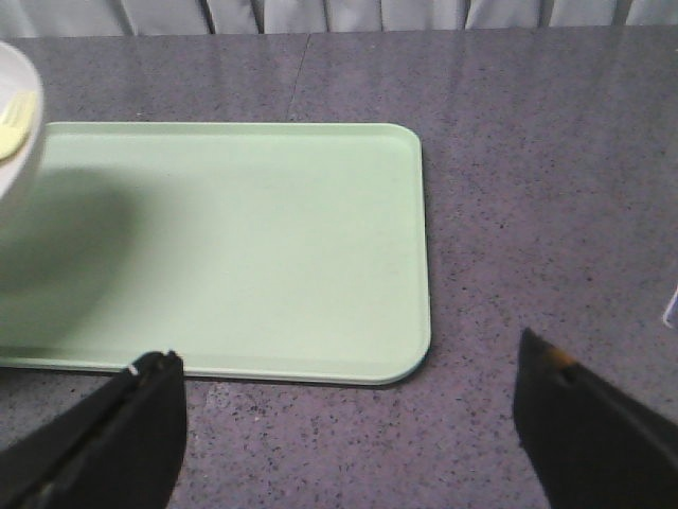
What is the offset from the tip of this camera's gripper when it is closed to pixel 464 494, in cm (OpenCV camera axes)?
(6.0, 9.0, 13.9)

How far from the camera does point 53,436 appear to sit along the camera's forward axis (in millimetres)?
80

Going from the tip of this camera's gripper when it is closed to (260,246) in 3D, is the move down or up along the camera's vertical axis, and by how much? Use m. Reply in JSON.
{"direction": "up", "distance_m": 0.029}

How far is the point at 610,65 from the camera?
1.839ft

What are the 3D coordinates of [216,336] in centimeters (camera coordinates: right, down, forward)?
(-7.5, 5.9, 32.8)

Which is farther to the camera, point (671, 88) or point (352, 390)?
point (671, 88)

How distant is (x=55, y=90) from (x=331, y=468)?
1.745 feet

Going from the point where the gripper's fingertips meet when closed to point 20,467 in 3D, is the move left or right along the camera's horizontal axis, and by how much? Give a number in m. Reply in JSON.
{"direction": "left", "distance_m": 0.046}

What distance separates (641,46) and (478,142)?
0.278m

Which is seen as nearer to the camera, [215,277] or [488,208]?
[215,277]

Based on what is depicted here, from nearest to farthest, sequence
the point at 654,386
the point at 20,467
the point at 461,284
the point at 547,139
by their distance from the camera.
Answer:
the point at 20,467
the point at 654,386
the point at 461,284
the point at 547,139

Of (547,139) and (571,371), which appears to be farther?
(547,139)

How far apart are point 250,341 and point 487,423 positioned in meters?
0.145

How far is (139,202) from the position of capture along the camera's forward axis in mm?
425

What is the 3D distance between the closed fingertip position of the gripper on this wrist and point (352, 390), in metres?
0.190

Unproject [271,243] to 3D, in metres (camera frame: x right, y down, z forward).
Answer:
(-0.047, 0.001, 0.386)

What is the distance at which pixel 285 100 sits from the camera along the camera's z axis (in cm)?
54.8

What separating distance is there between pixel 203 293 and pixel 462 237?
0.620 ft

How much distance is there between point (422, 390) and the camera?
0.296 m

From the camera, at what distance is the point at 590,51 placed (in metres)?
0.589

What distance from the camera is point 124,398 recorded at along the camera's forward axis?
91mm

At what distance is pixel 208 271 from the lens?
36.8cm

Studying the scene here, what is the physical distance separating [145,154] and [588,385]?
455mm

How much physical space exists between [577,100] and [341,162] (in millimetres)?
249

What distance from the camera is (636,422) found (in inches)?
3.10

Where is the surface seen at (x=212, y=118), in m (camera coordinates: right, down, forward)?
(-0.124, -0.125, 0.527)

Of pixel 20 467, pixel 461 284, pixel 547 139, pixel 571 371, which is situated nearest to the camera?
pixel 20 467
